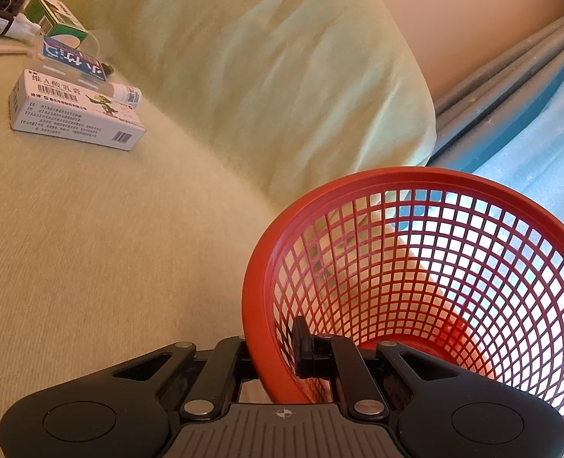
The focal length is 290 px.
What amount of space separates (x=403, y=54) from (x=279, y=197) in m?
0.41

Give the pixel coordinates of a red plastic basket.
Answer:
(440, 280)

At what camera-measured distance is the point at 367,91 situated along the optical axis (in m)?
0.51

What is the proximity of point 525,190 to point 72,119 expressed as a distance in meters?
0.96

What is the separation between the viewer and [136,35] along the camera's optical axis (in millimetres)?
359

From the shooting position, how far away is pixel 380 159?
59.2 centimetres

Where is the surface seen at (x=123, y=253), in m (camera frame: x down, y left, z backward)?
(0.013, 0.100, -0.166)

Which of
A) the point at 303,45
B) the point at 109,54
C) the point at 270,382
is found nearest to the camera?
the point at 270,382

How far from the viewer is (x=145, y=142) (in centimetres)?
29.6

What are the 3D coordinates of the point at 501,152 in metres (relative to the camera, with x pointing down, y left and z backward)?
(-0.248, -0.662, -0.687)

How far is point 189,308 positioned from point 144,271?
4.3 centimetres

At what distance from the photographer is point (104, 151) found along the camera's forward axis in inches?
8.25

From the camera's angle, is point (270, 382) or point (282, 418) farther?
point (270, 382)

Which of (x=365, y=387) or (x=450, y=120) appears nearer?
(x=365, y=387)

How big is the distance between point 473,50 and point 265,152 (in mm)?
970

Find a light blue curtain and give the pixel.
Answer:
(537, 133)

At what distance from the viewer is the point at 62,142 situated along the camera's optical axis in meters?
0.17

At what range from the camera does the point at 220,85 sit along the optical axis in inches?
17.80

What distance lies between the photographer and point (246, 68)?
1.459ft
